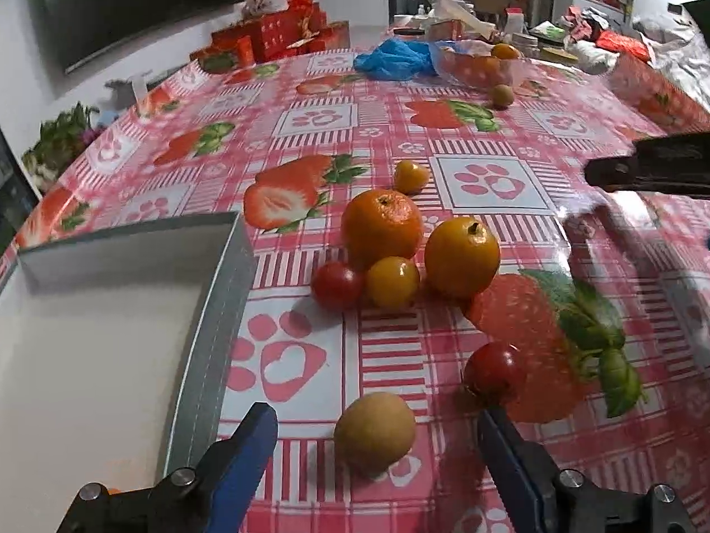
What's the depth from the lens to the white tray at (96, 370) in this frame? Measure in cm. 13.8 cm
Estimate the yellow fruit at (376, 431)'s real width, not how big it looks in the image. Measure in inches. 1.1 in
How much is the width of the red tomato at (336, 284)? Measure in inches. 0.9 in
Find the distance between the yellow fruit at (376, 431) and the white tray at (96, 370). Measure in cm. 15.3 cm
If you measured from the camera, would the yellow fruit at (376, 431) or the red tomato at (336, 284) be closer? the yellow fruit
